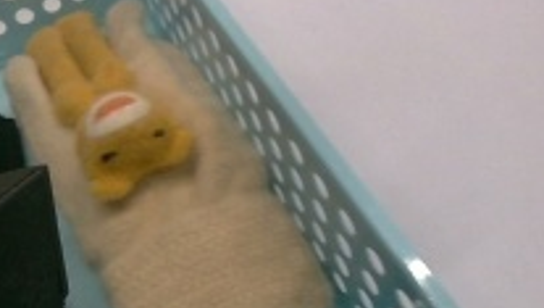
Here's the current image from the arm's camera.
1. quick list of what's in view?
blue basket, fuzzy cream glove, yellow toy animal, black object at the edge
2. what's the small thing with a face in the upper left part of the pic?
yellow fuzzy toy, looks like a bear
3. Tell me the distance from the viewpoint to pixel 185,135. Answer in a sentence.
I'd estimate 21.2 centimetres.
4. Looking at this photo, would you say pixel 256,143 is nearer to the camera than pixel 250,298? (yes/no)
No.
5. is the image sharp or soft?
It's soft and a bit blurry, with little fine detail.
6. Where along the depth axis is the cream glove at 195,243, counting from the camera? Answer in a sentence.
I'd say 19.5 centimetres.
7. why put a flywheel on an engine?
It stores rotational energy and smooths out speed changes between power strokes.
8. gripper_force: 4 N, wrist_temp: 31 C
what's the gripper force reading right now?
Gripper force is reading 4 N.
